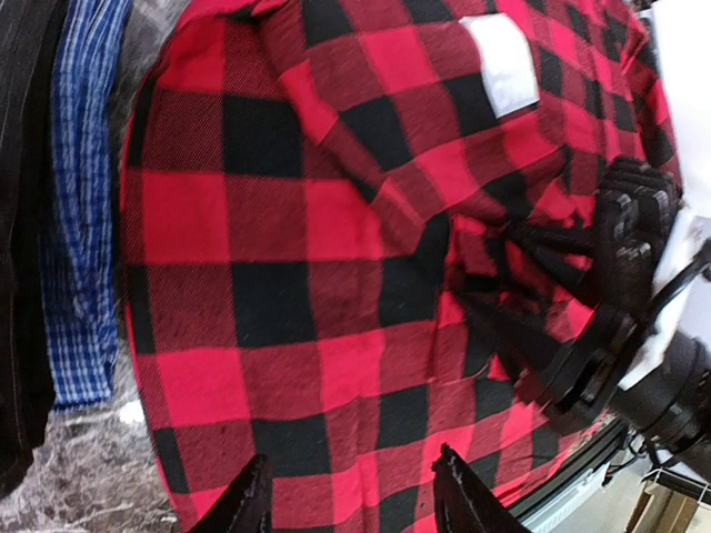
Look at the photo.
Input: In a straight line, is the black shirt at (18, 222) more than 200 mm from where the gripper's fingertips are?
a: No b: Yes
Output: a
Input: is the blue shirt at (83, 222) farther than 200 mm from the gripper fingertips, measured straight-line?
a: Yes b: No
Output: b
